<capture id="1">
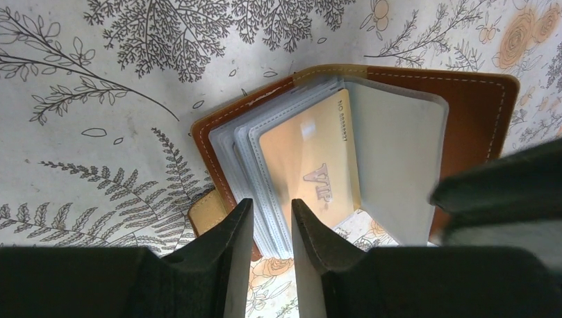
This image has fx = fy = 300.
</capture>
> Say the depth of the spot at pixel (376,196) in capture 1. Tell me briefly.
About 18.2 cm.
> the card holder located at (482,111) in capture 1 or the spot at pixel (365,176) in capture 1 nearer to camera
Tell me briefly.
The card holder located at (482,111) in capture 1, I think.
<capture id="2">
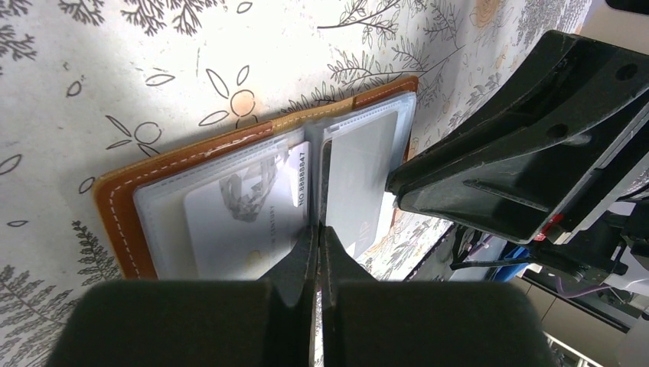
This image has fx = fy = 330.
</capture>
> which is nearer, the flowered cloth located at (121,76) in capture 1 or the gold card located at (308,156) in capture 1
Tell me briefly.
The flowered cloth is the nearer one.
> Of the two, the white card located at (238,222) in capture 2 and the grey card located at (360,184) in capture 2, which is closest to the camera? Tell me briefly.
the white card
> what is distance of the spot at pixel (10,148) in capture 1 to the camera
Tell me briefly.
Estimated at 10.8 cm.
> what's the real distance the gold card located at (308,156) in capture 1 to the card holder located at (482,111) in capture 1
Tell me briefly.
Somewhere around 7.6 cm.
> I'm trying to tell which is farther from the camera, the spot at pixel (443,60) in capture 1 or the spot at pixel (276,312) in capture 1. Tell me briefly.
The spot at pixel (276,312) in capture 1, by depth.
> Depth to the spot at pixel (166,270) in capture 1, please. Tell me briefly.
4.0 cm.
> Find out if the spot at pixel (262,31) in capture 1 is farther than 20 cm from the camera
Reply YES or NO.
NO
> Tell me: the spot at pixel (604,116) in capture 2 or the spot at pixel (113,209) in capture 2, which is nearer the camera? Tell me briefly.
The nearer one is the spot at pixel (113,209) in capture 2.
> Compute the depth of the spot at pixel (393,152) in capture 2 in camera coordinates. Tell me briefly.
I'd estimate 17.7 cm.
